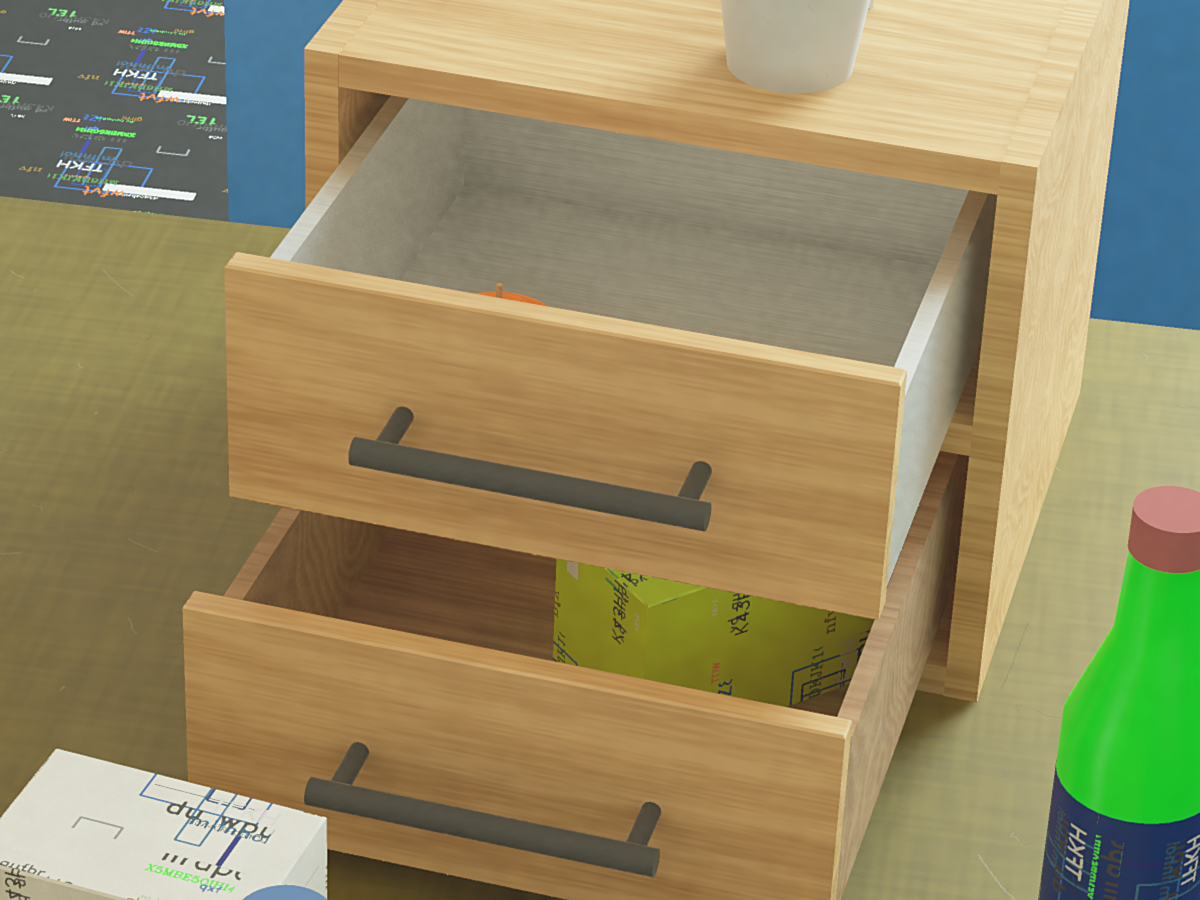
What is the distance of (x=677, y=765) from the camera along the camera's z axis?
1.365 meters

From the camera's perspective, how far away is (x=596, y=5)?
1.530 m

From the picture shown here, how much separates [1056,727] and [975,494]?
0.376 feet

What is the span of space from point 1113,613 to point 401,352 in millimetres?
412

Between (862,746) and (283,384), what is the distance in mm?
263

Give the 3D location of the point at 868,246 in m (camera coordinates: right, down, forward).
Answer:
(0.118, -0.090, 1.600)

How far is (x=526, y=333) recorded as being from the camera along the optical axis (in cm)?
134.6

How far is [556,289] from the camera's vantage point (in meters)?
1.566

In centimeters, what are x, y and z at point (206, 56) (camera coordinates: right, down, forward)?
(-37.0, -37.0, 341.4)

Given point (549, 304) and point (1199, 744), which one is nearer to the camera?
point (1199, 744)

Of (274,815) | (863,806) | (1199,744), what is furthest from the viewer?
(863,806)

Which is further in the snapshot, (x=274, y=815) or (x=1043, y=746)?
(x=1043, y=746)

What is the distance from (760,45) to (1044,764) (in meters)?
0.326

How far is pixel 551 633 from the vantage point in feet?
5.125

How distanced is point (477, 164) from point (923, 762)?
13.40 inches

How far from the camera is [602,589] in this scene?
1476 mm

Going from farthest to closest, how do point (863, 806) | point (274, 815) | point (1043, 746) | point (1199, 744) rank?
1. point (1043, 746)
2. point (863, 806)
3. point (1199, 744)
4. point (274, 815)

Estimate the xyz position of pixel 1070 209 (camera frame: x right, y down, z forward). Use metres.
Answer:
(0.204, -0.104, 1.575)

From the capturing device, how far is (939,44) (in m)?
1.511

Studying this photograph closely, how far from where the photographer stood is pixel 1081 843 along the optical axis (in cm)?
132.4

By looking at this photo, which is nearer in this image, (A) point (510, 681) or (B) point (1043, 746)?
(A) point (510, 681)

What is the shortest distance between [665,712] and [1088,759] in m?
0.159

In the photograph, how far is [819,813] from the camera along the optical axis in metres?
1.358
